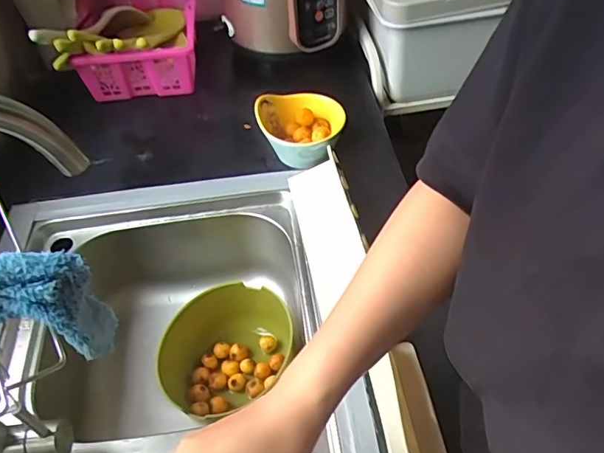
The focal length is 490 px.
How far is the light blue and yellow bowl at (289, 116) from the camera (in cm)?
73.3
